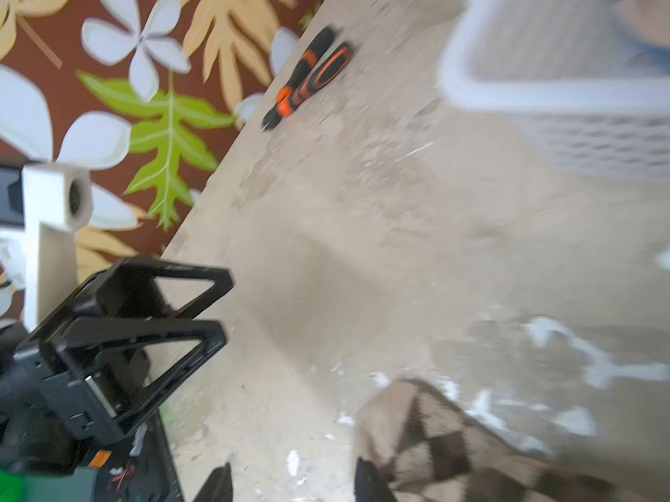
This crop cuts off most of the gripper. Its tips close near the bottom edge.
Report the distance the basket near 540,58 lies ahead of the fingertips along the gripper's heading.
0.181m or so.
Which way should the end effector shift to line up with the basket near 540,58, left or right?
Looks like right.
Vertical offset of the basket near 540,58 w.r.t. gripper axis, end-effector frame.
Looks like 0.115m up.
